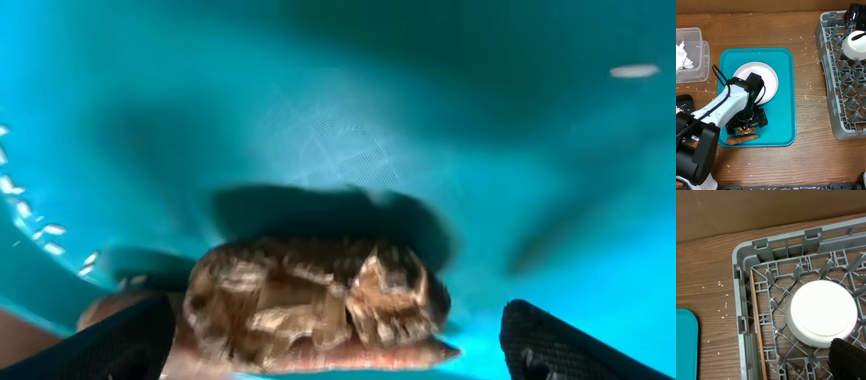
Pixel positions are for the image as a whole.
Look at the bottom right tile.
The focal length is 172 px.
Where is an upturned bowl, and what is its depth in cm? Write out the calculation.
Location: (823, 314)
Edges: (790, 329), (852, 296)
Span in the image = √((852 − 790)² + (329 − 296)²) = 70 px
Real span ≈ 11.0 cm
Depth = focal length × real span ÷ span in the image = 172 × 11.0 ÷ 70 = 27.0 cm
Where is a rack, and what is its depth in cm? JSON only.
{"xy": [754, 248], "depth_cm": 33.3}
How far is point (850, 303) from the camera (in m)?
0.26
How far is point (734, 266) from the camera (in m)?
0.32
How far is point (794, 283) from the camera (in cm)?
37.5
